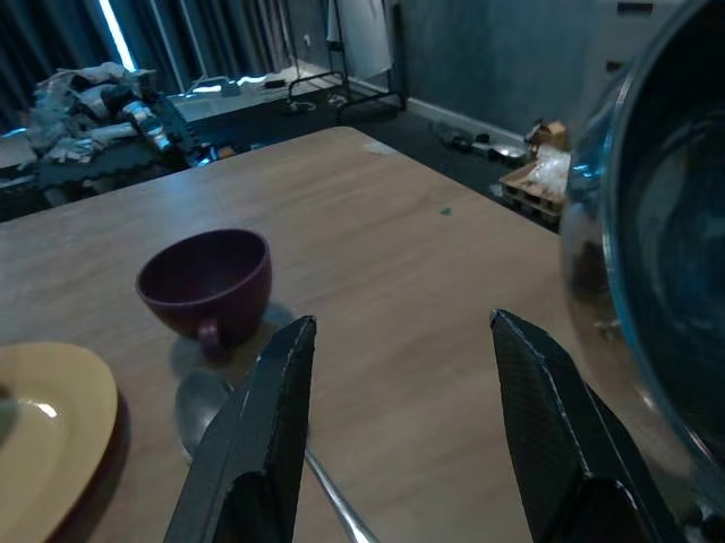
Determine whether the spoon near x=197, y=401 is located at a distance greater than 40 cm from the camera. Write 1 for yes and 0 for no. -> 0
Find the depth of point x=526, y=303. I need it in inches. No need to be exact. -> 14 in.
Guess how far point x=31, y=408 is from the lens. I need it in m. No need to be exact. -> 0.30 m.
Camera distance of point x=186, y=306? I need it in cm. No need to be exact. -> 29 cm.
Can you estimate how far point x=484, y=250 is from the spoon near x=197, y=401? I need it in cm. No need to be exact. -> 26 cm.
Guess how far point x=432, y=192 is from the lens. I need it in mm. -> 522 mm.
